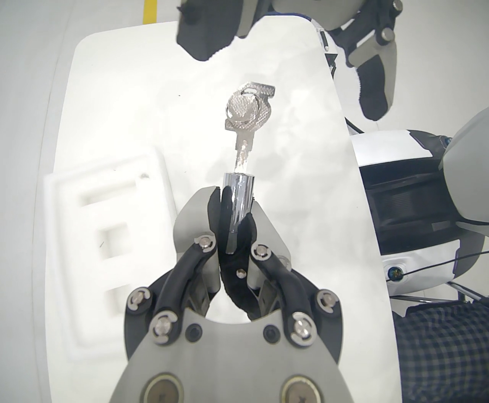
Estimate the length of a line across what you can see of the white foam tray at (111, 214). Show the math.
Real span ≈ 30.7 cm
Opposite edges: (105, 161), (122, 353)
Apparent span = sqrt((122 - 105)^2 + (353 - 161)^2) = 193 px
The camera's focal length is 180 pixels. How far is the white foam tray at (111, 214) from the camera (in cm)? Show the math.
Depth = focal length * real span / apparent span = 180 * 30.7 / 193 = 28.6 cm
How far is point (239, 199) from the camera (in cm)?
10.5
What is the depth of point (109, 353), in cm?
25.1
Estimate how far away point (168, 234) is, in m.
0.292
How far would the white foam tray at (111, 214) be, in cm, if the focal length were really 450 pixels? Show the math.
Depth = focal length * real span / apparent span = 450 * 30.7 / 193 = 71.6 cm
